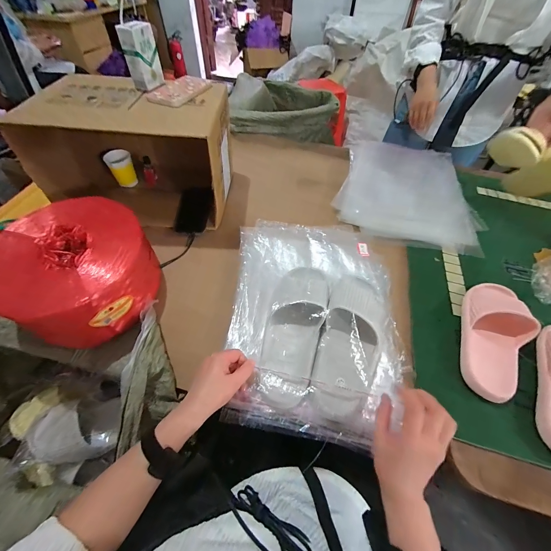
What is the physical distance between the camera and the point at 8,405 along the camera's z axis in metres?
0.62

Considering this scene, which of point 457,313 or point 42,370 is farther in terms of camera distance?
point 42,370

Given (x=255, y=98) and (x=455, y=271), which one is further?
(x=255, y=98)

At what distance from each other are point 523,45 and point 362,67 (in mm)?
1584

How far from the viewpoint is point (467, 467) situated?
0.38m

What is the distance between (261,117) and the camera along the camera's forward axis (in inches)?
42.12

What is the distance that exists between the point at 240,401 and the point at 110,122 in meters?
0.67

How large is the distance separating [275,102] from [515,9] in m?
0.93

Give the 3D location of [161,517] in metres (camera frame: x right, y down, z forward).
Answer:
(-0.152, 0.321, 0.339)

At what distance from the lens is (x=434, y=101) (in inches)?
32.60

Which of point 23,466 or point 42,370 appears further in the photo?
point 42,370

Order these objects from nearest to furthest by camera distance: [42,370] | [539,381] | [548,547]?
[539,381] < [42,370] < [548,547]

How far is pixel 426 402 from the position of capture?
1.105 ft

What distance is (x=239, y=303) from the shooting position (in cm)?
52.0

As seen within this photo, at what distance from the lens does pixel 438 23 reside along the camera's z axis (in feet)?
2.65

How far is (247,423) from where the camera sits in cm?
42.4

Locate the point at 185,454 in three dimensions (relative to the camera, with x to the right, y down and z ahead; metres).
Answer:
(-0.127, 0.254, 0.363)

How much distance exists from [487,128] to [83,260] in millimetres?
1363

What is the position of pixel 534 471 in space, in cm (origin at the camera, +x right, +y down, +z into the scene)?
(39.9, 30.2, 39.5)

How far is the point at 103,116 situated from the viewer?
58.3 centimetres

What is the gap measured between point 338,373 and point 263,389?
135mm

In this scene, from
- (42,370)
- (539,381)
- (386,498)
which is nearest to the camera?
(386,498)

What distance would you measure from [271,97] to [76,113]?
0.97 metres
